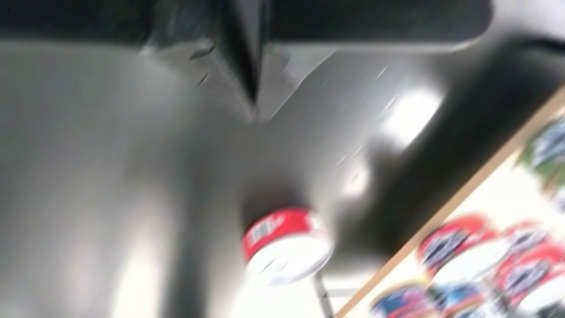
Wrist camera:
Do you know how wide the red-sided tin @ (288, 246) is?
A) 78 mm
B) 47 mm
A) 78 mm
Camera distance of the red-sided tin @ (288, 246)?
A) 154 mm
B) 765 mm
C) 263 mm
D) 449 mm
C) 263 mm
